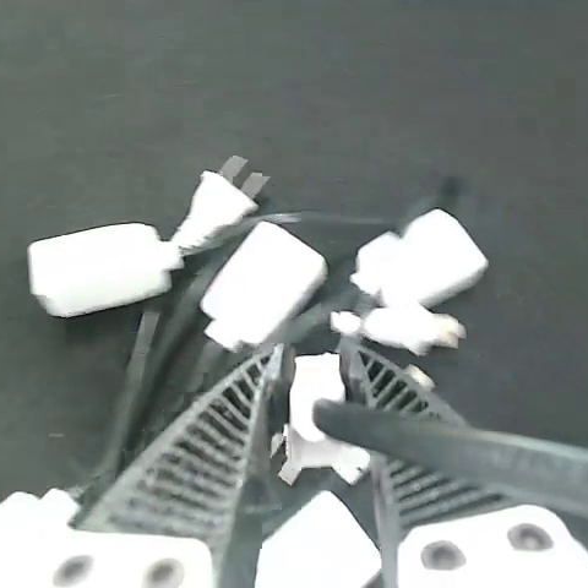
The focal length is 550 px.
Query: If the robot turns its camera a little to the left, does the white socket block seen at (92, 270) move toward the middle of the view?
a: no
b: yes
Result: b
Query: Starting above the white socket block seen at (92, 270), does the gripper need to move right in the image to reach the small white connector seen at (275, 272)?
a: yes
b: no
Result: a
